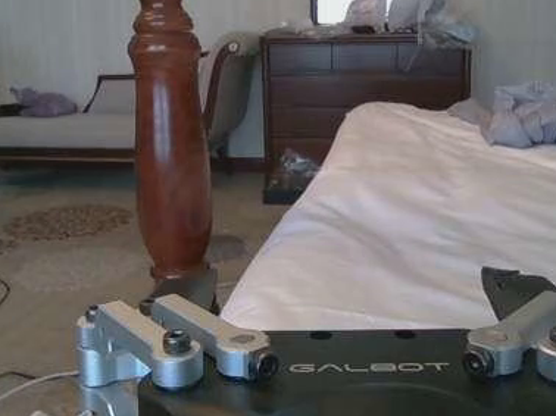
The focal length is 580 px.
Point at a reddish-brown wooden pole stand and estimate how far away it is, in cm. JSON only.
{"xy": [165, 37], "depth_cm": 70.0}
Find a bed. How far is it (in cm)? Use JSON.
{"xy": [436, 197], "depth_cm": 75.0}
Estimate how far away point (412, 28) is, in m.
3.210
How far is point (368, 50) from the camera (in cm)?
321.2
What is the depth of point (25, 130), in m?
3.269
